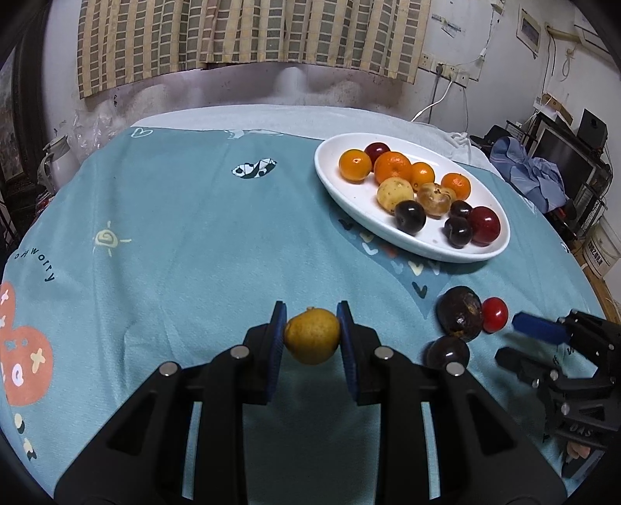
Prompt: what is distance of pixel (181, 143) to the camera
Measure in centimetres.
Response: about 30.7cm

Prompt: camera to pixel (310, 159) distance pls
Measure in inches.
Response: about 11.9in

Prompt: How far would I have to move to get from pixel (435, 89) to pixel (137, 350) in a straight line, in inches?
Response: about 51.8in

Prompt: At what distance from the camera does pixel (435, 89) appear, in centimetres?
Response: about 84.9cm

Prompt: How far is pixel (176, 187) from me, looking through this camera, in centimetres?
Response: about 23.2cm

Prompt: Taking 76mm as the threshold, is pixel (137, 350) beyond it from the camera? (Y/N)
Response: Y

